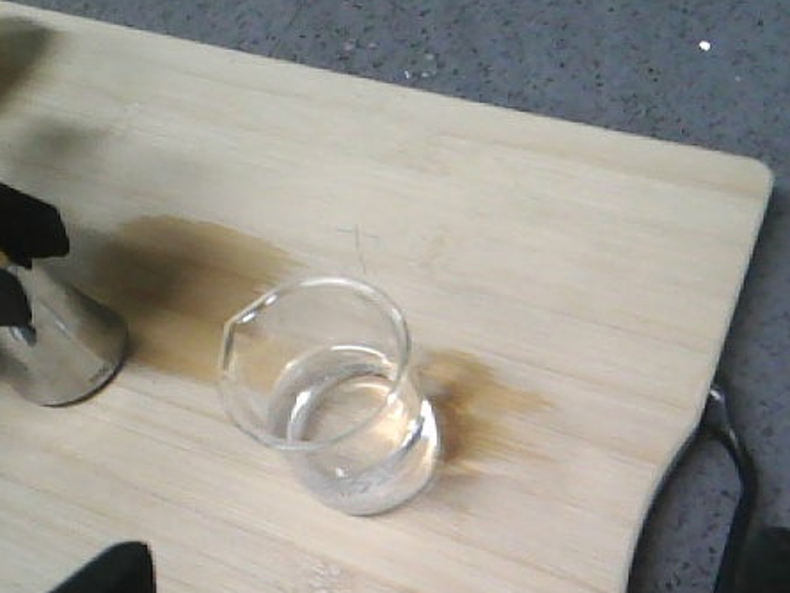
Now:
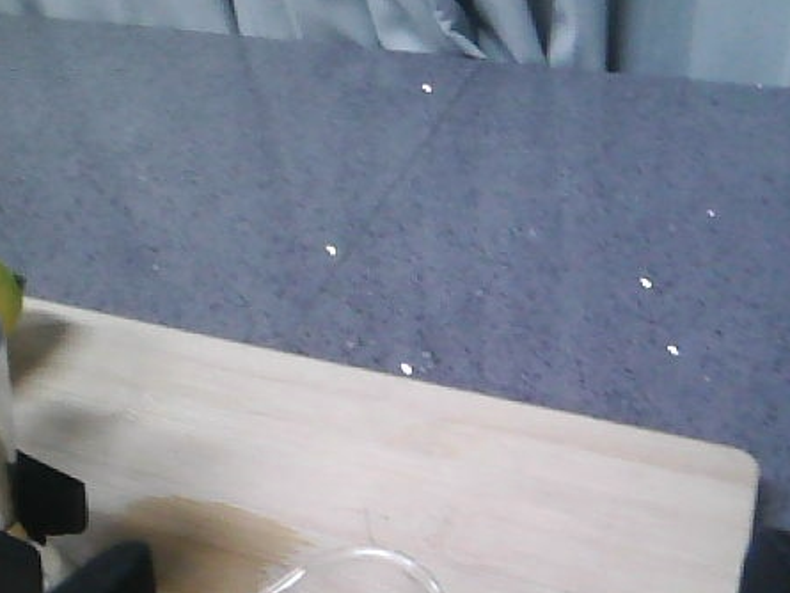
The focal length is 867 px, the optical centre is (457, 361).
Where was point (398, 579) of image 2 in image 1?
[364, 302]
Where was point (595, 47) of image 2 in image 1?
out of view
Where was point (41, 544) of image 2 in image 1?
[27, 267]
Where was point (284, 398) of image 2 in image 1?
[274, 111]
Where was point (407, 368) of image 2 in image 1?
[407, 74]
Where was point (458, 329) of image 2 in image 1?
[466, 26]
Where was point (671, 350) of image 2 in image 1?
[703, 46]
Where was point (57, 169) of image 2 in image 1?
out of view
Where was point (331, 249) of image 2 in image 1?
out of view
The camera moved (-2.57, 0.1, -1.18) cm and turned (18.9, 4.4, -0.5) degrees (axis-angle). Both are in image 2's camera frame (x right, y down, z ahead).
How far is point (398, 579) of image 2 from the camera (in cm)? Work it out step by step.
Match in image 1: (364, 302)
Lens distortion: small
Corrected for the turn = (364, 302) rotated by (-18.9, -4.4, 0.5) degrees = (290, 593)
Disparity in x = 290 - 398 = -108 px
Pixels from centre = 290 - 457 = -167 px
Depth = (focal length × move right - pixels from centre × move ahead) / disparity = (867 × (-2.57) - (-167) × (-1.18)) / (-108) = (-2228.19 - 197.06) / (-108) = -2425.25 / (-108) = 22.5 cm
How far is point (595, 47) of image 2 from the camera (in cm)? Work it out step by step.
Match in image 1: out of view, so can't triangulate
Depth by eye ≈ 57.9 cm
